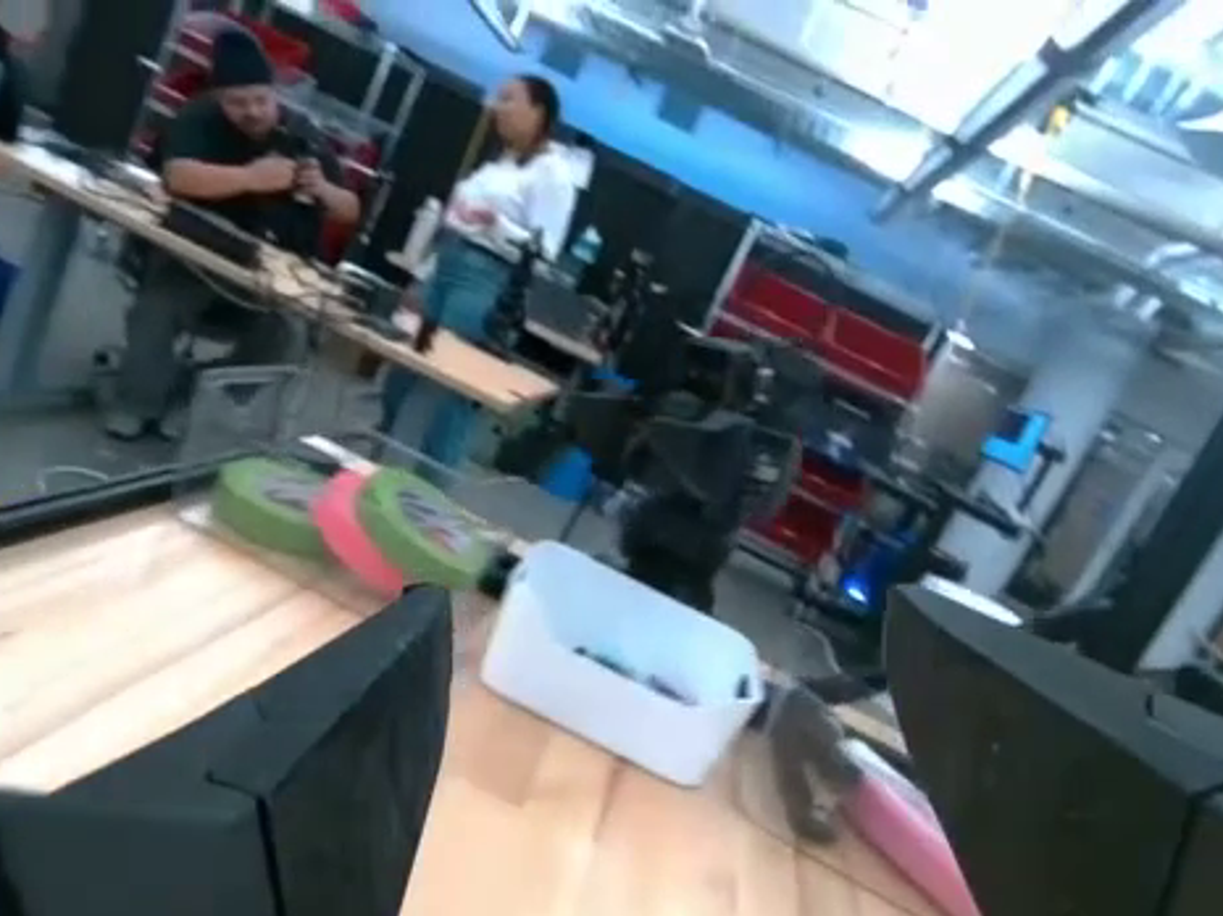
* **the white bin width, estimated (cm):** 18.6
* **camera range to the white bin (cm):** 71.3
